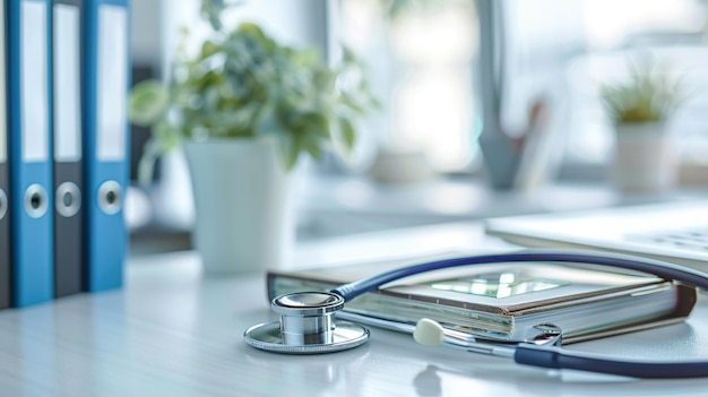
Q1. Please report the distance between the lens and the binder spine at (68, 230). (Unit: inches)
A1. The camera is 43.7 in from the binder spine at (68, 230).

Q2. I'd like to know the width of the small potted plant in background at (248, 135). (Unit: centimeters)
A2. Close to 21.1 cm.

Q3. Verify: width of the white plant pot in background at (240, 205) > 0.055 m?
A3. yes

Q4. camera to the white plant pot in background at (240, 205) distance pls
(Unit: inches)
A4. It's 48.1 in away.

